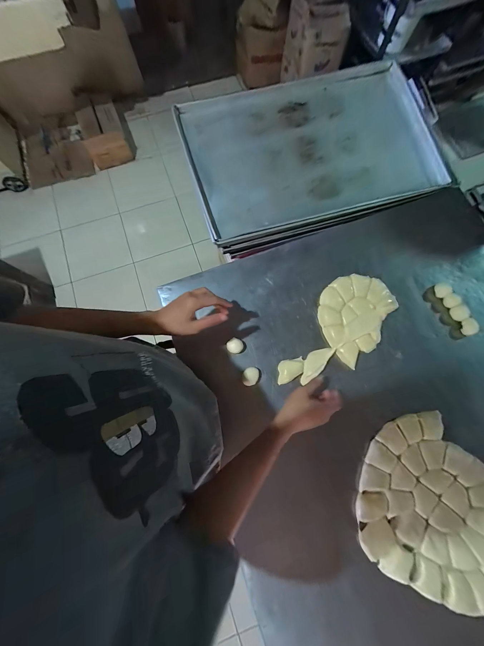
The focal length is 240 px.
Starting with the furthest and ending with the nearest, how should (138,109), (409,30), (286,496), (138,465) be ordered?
1. (138,109)
2. (409,30)
3. (286,496)
4. (138,465)

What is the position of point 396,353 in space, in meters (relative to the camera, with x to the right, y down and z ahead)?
(0.366, 0.072, 0.568)

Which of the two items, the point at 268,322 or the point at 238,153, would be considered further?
the point at 238,153

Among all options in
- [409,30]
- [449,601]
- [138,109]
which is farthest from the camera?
[138,109]

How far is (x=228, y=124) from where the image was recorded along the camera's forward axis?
2.276ft

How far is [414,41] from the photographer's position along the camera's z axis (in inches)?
62.00

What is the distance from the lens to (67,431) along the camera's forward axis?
18.4 cm

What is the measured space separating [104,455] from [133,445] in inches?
1.58

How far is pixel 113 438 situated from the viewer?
21.6 centimetres

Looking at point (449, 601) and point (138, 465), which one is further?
point (449, 601)

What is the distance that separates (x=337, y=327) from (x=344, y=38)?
7.424 feet

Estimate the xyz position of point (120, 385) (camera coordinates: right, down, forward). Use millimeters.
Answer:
(-134, 69, 264)

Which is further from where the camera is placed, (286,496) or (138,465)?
(286,496)

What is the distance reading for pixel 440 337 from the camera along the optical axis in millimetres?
589

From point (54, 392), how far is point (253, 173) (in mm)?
729

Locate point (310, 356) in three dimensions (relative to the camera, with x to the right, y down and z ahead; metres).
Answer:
(0.161, 0.079, 0.562)

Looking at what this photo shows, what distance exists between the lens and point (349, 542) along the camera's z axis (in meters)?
0.508

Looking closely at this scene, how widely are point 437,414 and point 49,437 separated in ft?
2.286

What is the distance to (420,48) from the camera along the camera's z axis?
5.334ft

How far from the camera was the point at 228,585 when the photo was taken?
0.906 ft

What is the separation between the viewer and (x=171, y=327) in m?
0.424

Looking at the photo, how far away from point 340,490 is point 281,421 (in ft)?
1.167

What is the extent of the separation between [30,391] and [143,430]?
0.398 ft
